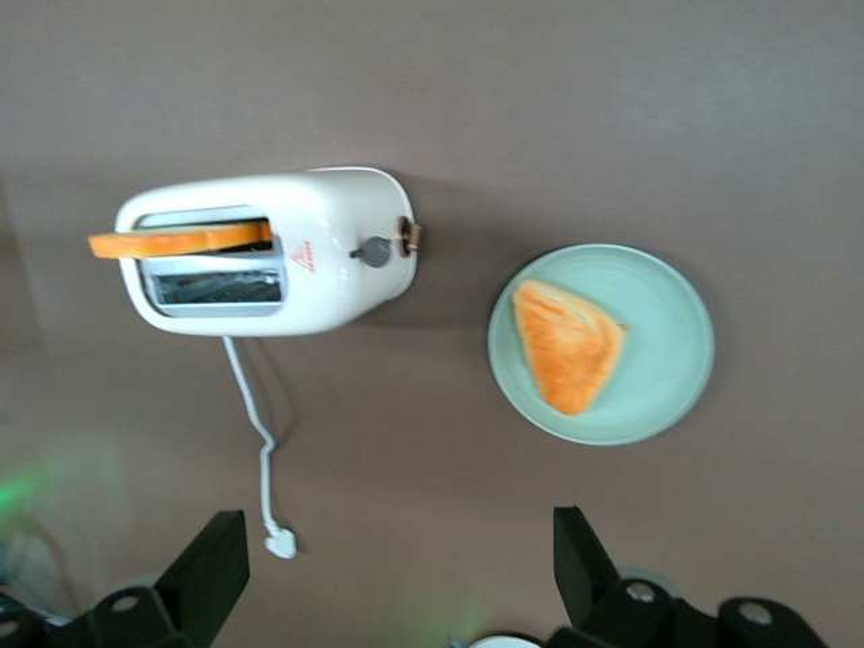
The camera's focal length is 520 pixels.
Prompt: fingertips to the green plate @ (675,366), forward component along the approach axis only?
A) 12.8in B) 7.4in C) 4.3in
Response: A

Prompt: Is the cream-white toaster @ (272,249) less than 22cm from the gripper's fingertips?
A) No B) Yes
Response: A

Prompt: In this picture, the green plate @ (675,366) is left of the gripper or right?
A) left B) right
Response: B

